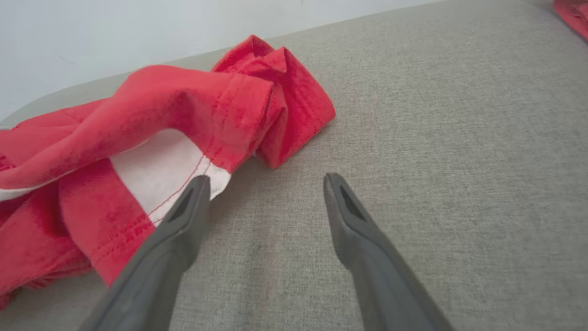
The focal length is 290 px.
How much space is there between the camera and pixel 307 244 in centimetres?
14.3

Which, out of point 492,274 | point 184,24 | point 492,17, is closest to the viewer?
point 492,274

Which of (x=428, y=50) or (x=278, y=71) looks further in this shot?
(x=428, y=50)

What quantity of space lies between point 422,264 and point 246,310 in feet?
0.265

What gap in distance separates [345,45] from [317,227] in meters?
0.216

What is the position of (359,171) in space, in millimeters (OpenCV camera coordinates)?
(38, 4, 167)

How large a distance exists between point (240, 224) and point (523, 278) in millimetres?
130

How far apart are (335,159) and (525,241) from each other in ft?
0.322

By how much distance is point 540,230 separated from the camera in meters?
0.124

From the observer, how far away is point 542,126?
16.1 centimetres

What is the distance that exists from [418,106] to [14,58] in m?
0.911

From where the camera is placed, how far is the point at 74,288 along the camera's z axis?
15.9cm

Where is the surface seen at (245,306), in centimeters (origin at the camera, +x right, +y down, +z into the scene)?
(-2.2, 6.5, 12.9)

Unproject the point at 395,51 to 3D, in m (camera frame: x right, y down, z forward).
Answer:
(0.088, -0.099, 0.257)

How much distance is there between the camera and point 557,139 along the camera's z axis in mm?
153

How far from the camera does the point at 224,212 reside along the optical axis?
16.9 cm

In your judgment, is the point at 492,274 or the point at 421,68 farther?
the point at 421,68

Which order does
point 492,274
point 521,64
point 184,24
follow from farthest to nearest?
point 184,24, point 521,64, point 492,274

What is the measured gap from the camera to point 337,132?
0.640ft

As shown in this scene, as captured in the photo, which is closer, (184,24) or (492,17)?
(492,17)

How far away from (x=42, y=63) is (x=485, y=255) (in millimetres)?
903

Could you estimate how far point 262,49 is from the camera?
0.189 metres

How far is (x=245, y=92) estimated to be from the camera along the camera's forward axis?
5.73 inches
